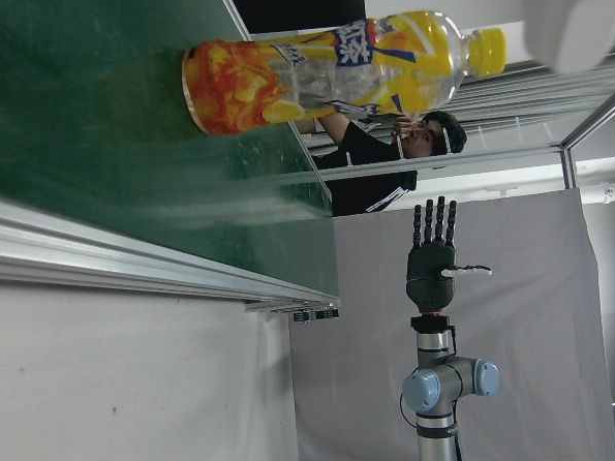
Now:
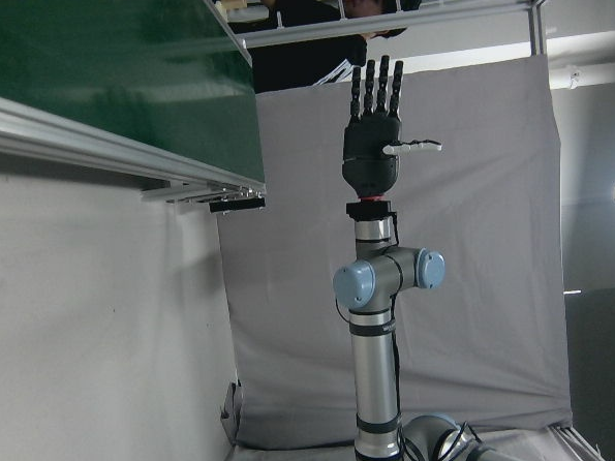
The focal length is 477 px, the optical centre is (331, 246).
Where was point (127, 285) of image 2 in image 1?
[234, 384]
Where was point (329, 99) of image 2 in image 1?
[389, 224]
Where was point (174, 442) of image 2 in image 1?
out of view
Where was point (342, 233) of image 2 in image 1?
[401, 341]
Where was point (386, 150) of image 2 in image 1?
[444, 273]
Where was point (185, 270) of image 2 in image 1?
[267, 372]
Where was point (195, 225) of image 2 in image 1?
[275, 331]
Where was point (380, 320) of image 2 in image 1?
[444, 424]
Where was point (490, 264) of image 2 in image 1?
[539, 373]
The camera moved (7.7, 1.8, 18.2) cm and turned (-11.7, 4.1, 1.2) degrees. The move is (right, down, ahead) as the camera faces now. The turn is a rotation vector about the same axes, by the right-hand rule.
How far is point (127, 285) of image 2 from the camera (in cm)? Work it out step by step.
In image 1: (234, 384)
Lens distortion: small
Corrected for the turn = (234, 384) rotated by (11.7, -4.1, -1.2) degrees = (204, 287)
Parallax in x = 204 − 127 = 77 px
Pixels from centre = 204 − 331 = -127 px
Depth = (focal length × move right − pixels from centre × move ahead) / parallax = (477 × 7.7 − (-127) × 18.2) / 77 = (3672.9 − (-2311.4)) / 77 = 5984.3 / 77 = 77.7 cm
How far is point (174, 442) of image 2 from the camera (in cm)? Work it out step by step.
In image 1: out of view, so can't triangulate
Depth ≈ 90.1 cm
